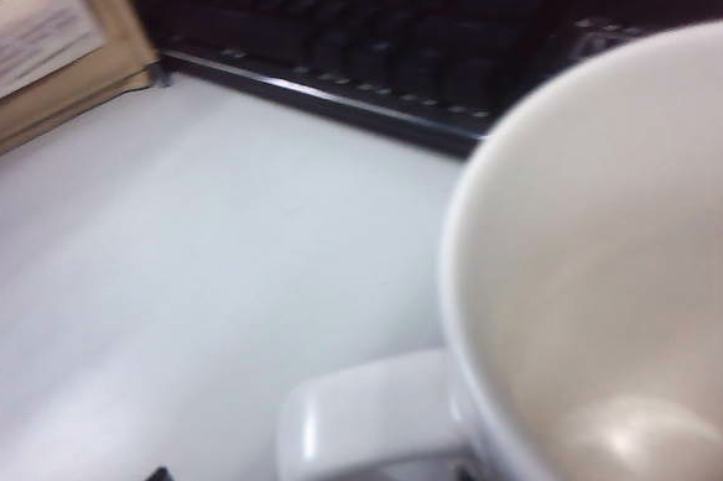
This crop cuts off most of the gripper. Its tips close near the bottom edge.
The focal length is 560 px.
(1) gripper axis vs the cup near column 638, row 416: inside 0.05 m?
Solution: No
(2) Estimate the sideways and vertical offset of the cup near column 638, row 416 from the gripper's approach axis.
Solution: Right 8.1 cm, down 3.5 cm.
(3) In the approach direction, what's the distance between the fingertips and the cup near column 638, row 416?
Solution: Approximately 4.6 cm.
